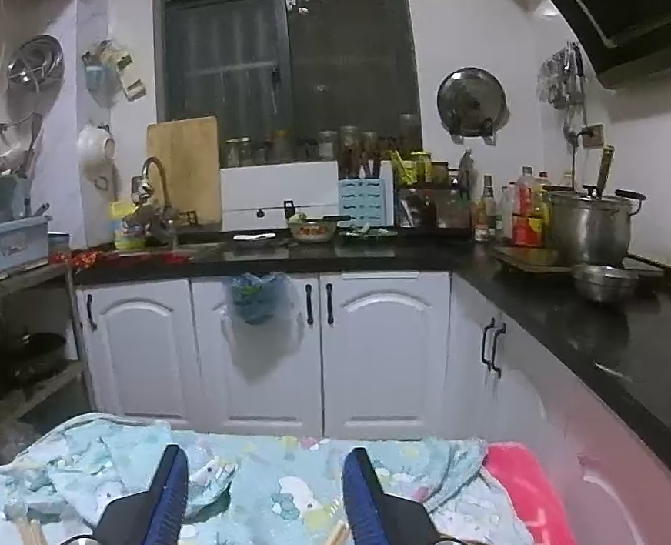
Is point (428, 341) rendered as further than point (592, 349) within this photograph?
Yes

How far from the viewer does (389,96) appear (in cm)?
195.7

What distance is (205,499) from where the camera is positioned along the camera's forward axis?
48.4 cm

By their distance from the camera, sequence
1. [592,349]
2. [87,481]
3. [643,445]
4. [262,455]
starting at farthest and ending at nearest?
1. [262,455]
2. [592,349]
3. [87,481]
4. [643,445]

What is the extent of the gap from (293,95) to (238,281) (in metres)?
1.026

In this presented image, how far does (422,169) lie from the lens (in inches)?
72.56

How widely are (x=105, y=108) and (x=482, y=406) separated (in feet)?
6.205

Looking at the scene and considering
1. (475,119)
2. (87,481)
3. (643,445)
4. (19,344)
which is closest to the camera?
(643,445)

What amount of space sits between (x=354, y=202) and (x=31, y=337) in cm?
134.2

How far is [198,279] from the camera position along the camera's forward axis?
1.452 metres

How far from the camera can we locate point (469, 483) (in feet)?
1.849

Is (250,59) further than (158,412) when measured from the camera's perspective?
Yes

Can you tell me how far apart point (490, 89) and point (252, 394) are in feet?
4.991

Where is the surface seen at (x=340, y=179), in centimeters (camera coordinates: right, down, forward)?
(2.6, -38.3, 193.2)

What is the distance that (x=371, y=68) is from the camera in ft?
6.420

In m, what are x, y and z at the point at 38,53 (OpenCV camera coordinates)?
(-1.102, -0.920, 1.450)

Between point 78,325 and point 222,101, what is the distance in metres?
1.214

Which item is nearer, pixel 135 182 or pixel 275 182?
pixel 135 182

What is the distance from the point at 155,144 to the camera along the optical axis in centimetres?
188.7

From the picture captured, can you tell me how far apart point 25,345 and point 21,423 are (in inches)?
13.43

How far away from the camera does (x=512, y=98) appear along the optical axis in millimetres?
1834

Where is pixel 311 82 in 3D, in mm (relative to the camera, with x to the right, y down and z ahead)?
(-84, -851, 1999)

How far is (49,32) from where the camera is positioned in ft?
5.057
